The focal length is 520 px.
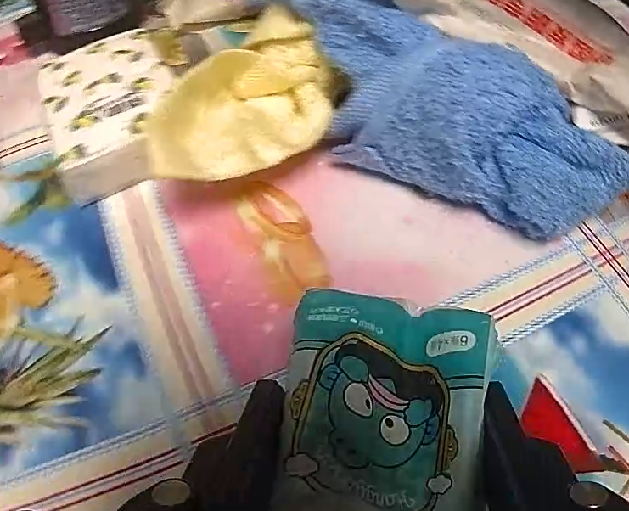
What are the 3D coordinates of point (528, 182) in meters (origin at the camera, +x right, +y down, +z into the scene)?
(0.067, -0.024, 0.155)

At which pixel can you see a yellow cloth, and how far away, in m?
(238,108), 0.165 m

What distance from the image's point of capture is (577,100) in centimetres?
15.8

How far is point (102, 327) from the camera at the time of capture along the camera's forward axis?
0.146 metres

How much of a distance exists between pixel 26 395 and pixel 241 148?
0.322 ft

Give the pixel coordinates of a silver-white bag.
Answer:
[519, 14]

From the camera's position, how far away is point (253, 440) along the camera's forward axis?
9.4cm

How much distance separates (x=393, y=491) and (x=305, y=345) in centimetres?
3.6

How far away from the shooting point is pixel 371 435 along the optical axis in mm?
100

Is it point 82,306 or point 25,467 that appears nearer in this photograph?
point 25,467

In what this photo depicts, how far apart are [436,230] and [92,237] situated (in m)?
0.117

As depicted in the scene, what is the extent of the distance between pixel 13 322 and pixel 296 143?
0.108m

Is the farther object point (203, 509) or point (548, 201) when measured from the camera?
point (548, 201)

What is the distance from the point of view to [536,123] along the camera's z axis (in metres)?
0.151

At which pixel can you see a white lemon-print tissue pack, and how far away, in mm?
[103,116], 166 mm

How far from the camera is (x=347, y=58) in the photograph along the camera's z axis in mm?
164

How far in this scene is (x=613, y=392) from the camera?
138 millimetres

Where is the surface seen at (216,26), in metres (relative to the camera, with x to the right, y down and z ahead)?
(-0.050, -0.111, 0.237)

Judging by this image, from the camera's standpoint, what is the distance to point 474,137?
0.509 ft

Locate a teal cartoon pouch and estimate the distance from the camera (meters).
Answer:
[383, 464], 0.097 meters

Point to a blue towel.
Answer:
[458,108]

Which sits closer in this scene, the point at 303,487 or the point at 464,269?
the point at 303,487
